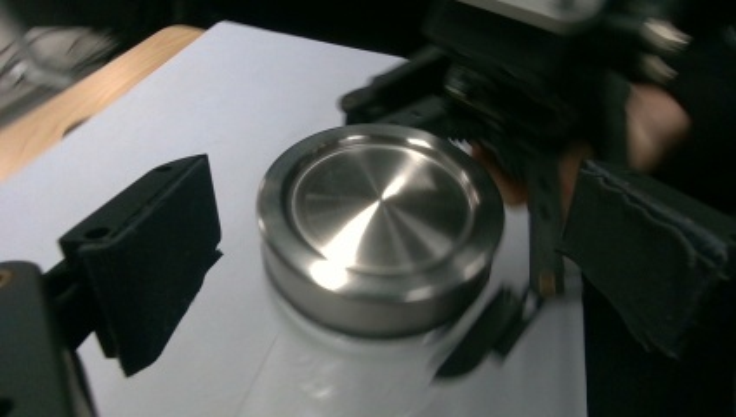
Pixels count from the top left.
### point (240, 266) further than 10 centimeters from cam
yep

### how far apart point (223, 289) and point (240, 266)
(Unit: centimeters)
about 2.1 centimeters

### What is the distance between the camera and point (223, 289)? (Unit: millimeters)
about 277 millimeters

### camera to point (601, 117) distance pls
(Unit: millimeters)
about 129 millimeters

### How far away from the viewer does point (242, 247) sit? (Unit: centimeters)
about 30.0 centimeters

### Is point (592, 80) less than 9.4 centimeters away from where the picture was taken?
nope

